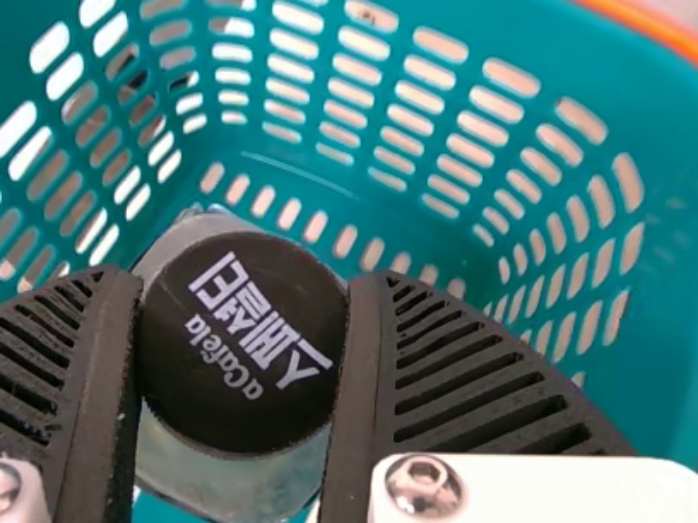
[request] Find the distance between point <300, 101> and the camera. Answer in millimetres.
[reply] about 363 mm
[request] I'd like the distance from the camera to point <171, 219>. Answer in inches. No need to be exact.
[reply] about 15 in
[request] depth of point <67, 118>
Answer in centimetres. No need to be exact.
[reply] about 28 cm
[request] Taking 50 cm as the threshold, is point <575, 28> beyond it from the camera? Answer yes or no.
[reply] no
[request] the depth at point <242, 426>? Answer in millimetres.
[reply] about 112 mm
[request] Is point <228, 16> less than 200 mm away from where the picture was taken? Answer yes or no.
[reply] no
